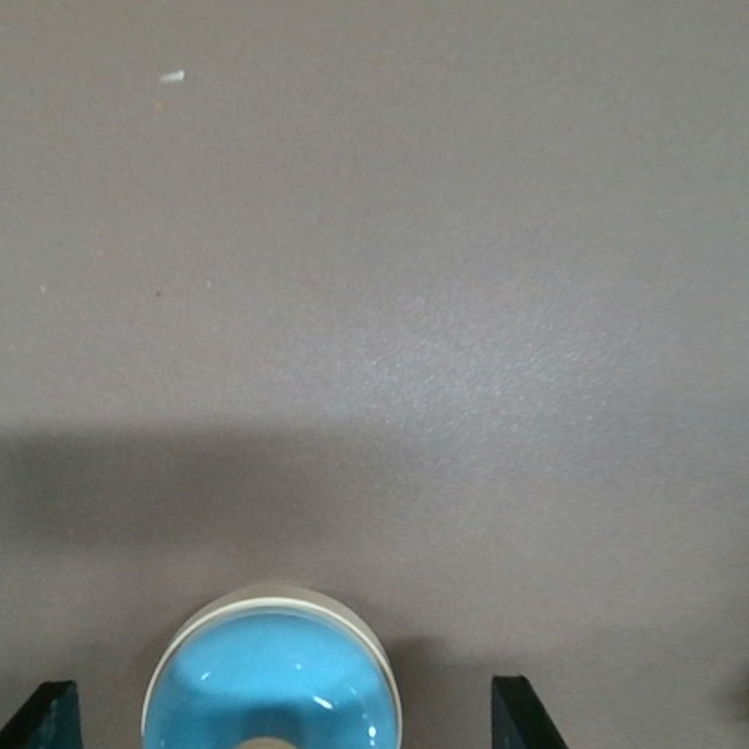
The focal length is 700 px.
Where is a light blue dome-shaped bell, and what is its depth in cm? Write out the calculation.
Position in the image: (274, 701)
Opposite edges: (143, 727), (398, 727)
Apparent size = 398 − 143 = 255 px
Real size ≈ 5.7 cm
Depth = focal length × real size ÷ apparent size = 700 × 5.7 ÷ 255 = 15.6 cm
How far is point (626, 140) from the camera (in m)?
0.18
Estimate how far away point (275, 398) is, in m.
0.18
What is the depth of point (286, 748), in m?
0.14
